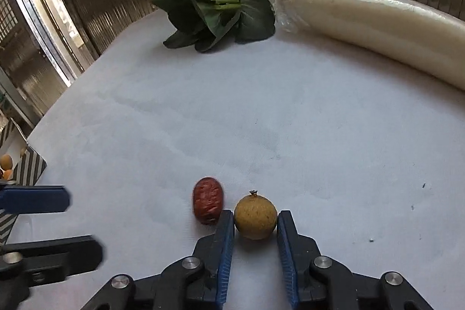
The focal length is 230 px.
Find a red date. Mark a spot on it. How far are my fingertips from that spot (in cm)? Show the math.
Where the fingertips would meet: at (252, 223), depth ~ 12.9 cm
Red date: at (208, 193), depth ~ 13.0 cm
Forward = object depth - fingertip depth = 13.0 - 12.9 = 0.1 cm
Right of the fingertips ~ -2.6 cm
Down from the fingertips ~ -1.7 cm
Distance = sqrt(forward**2 + right**2 + down**2) = sqrt(0.1**2 + (-2.6)**2 + (-1.7)**2) = 3.1 cm
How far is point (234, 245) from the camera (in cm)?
12.7
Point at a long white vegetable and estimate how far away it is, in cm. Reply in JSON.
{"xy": [401, 29], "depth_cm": 15.7}
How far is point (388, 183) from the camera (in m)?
0.129
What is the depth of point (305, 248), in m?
0.089
